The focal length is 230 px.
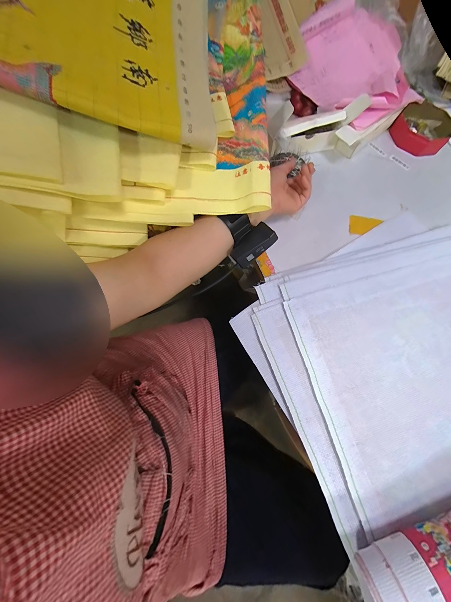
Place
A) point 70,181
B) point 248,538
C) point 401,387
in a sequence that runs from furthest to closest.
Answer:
1. point 248,538
2. point 401,387
3. point 70,181

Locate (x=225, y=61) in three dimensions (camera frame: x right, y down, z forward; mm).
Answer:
(0, -374, 337)

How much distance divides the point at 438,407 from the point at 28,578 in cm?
45.3

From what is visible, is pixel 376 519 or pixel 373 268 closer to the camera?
pixel 376 519

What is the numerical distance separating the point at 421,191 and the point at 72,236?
63.9cm

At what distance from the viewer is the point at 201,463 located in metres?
0.427

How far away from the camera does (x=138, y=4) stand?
0.276 m

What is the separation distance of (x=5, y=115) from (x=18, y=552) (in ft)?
1.157

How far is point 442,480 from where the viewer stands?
0.305 metres

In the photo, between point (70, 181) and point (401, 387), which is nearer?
point (70, 181)

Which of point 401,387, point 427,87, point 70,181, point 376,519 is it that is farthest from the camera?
point 427,87

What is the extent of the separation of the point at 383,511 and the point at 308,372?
18.0cm

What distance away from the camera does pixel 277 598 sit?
0.870 meters

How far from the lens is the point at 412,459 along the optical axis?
1.026ft

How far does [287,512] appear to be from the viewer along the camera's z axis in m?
0.454

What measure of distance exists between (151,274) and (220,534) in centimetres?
42.2

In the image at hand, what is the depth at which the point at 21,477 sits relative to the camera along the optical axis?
169mm

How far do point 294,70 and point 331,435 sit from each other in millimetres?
701

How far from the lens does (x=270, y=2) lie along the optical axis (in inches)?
16.80

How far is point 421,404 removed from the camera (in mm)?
333

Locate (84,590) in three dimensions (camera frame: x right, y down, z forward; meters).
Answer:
(-0.100, 0.206, 0.188)

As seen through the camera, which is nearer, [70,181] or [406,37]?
[70,181]

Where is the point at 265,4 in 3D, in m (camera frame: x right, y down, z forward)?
(0.081, -0.601, 0.426)
